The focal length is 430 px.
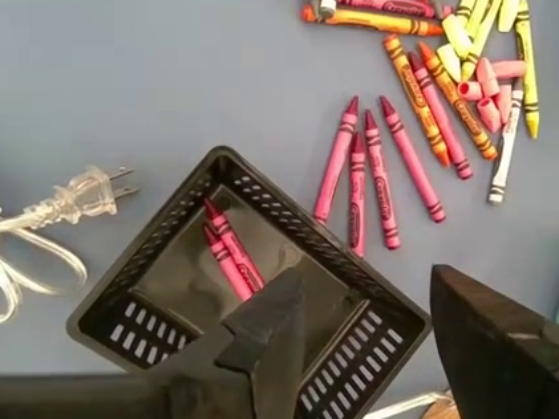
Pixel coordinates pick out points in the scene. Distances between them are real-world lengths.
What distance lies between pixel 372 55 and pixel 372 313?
6.42 inches

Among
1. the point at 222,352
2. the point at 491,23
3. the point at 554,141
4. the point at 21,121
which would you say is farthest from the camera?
the point at 554,141

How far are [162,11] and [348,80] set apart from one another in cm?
11.2

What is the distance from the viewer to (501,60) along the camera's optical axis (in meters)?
0.28

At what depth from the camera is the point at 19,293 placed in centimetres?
21.5

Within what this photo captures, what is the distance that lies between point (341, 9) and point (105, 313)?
21.6cm

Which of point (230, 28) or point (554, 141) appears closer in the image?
point (230, 28)

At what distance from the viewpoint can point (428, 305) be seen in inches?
11.54

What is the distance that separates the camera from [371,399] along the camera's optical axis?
0.768ft

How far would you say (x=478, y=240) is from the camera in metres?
0.29

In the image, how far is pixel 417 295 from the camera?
29.1 centimetres

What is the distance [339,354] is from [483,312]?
0.693 ft

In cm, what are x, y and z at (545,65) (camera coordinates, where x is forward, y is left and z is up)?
(28.9, -18.8, 10.2)

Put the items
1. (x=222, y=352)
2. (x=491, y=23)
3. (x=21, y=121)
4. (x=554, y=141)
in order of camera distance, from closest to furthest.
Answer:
(x=222, y=352)
(x=21, y=121)
(x=491, y=23)
(x=554, y=141)

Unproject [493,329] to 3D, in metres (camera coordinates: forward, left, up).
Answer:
(0.069, -0.036, -0.020)

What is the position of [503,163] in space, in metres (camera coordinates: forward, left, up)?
(0.285, -0.155, 0.032)

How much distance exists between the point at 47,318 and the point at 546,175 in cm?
33.9

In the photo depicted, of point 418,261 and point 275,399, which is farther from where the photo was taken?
point 418,261

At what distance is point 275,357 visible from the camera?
2.83 inches

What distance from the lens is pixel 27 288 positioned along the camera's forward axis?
0.819 ft

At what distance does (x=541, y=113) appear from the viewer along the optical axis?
11.52 inches

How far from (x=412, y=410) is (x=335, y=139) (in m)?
0.20
